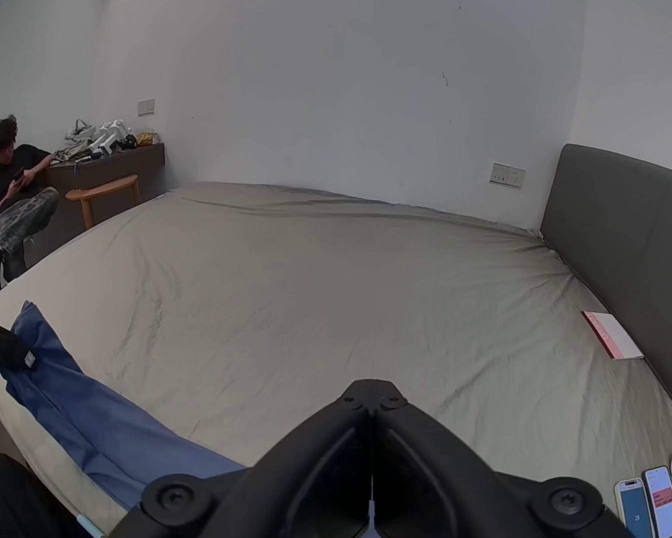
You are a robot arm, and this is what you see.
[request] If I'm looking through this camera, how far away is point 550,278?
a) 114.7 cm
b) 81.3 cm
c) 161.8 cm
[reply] b
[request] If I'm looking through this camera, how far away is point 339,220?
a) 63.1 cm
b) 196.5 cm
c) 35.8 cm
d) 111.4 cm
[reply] d
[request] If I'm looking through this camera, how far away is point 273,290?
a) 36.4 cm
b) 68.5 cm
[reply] b
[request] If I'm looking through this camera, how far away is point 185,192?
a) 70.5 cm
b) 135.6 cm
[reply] b
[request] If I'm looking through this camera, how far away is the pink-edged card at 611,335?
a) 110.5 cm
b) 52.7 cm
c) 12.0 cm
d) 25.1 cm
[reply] b
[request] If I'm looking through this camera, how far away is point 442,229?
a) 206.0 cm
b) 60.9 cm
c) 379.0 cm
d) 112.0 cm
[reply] d
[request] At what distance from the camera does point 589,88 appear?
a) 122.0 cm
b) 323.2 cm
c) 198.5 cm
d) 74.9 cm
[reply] d
